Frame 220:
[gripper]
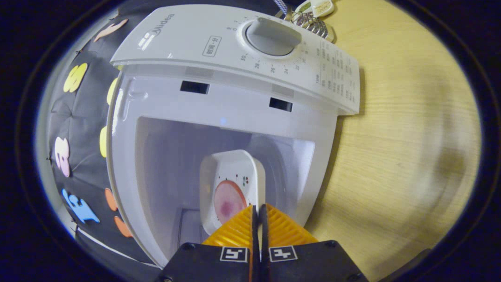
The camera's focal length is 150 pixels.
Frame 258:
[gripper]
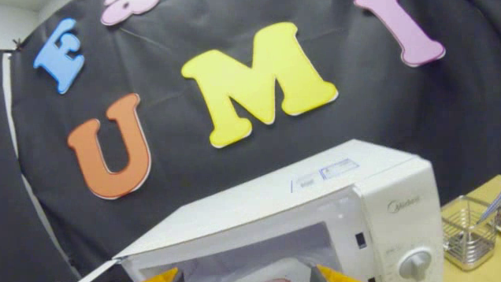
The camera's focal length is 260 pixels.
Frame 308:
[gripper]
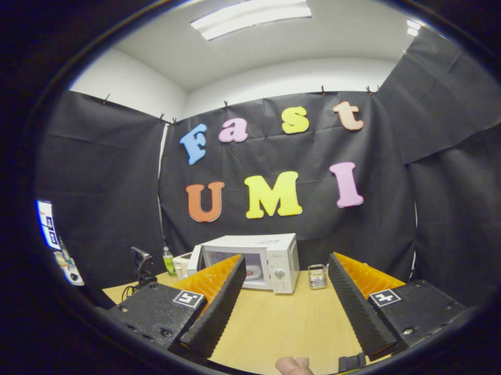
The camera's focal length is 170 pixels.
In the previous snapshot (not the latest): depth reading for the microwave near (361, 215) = 9.3in
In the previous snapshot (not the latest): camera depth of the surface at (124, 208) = 24.6in
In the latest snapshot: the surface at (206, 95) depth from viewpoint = 70.9in
